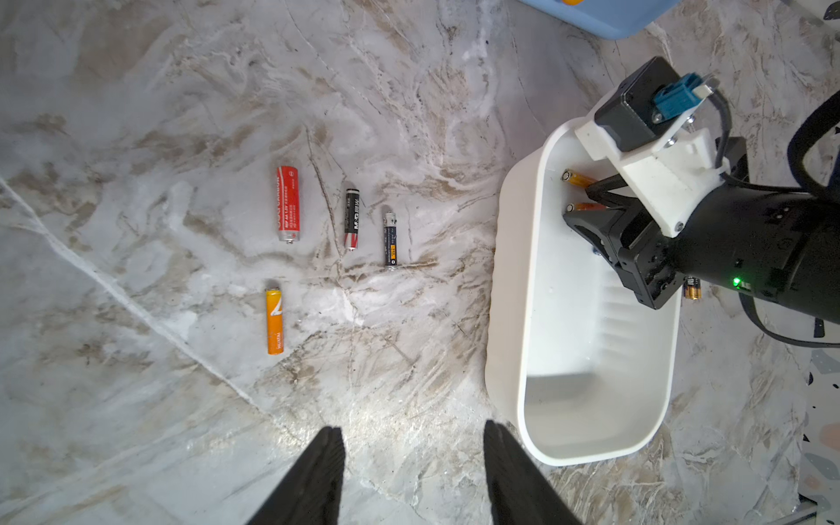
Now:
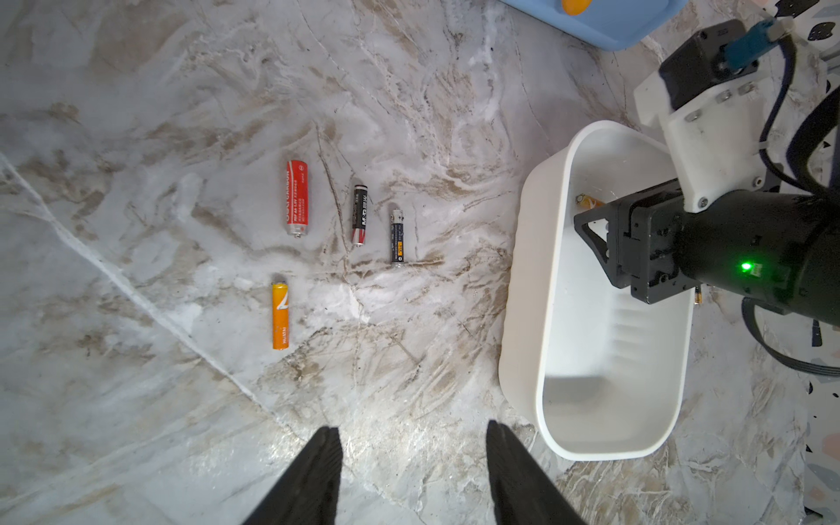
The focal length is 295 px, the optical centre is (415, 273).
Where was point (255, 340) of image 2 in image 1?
[251, 345]
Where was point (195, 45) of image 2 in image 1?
[180, 49]
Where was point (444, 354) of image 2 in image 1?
[438, 355]
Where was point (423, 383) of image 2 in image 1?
[418, 383]
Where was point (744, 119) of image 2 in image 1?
moved
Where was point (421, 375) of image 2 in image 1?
[416, 375]
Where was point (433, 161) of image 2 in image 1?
[426, 161]
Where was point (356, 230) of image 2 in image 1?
[348, 234]
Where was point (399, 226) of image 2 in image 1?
[392, 229]
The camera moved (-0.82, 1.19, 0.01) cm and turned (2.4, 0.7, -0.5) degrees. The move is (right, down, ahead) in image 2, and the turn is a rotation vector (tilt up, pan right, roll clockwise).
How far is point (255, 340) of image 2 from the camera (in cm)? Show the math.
Same point in image 1: (251, 345)
Lens distortion: small
With the camera's turn undone = (251, 345) rotated by (-2.4, -0.7, 0.5) degrees = (244, 357)
Parallax in y = 357 - 340 = 17 px
Pixels from centre = 357 - 273 = 84 px
Depth = (focal length * move down - pixels from centre * move ahead) / parallax = (295 * 1.19 - 84 * 0.01) / 17 = (351.05 - 0.84) / 17 = 350.21 / 17 = 20.6 cm
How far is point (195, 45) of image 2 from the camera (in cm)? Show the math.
Same point in image 1: (180, 49)
Lens distortion: small, but non-square pixels can throw off triangulation
Depth by eye ~ 19.2 cm
